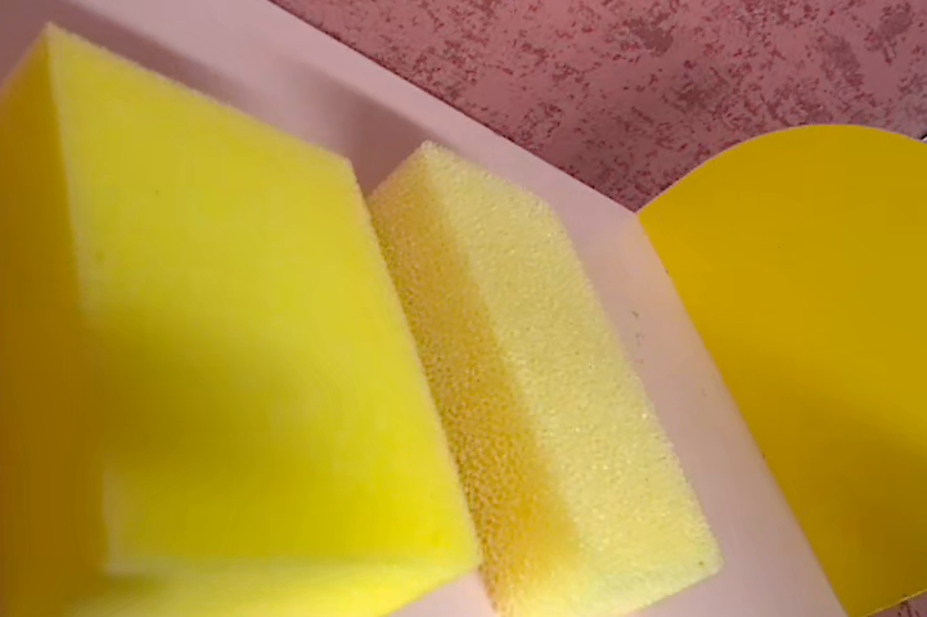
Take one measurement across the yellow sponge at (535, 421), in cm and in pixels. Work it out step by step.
Real size ~ 11.3 cm
Edges: (414, 153), (622, 612)
Size in pixels = sqrt((622 - 414)**2 + (612 - 153)**2) = 504 px
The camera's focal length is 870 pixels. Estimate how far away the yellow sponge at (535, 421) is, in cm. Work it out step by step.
Distance = focal length * real size / size in pixels = 870 * 11.3 / 504 = 19.5 cm
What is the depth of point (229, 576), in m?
0.111
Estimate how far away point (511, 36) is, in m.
0.450
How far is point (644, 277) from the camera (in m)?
0.408
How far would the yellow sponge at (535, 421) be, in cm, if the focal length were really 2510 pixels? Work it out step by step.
Distance = focal length * real size / size in pixels = 2510 * 11.3 / 504 = 56.3 cm
